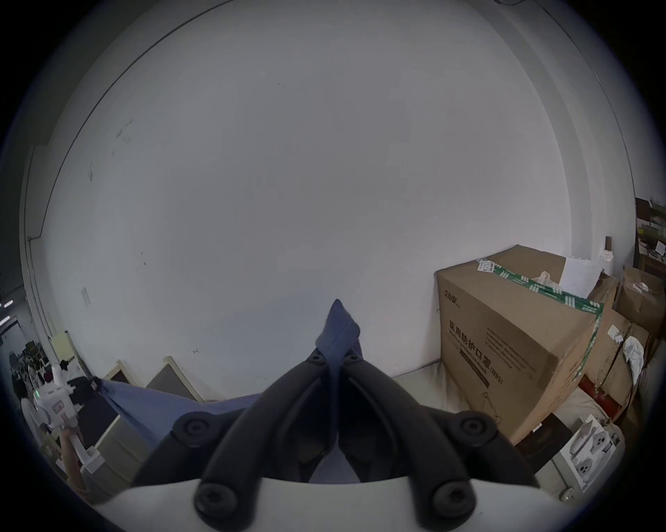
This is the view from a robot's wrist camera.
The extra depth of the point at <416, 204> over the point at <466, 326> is 10.6 cm.
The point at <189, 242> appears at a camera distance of 69.9 cm.
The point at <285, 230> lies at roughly 70.2 cm from the camera.
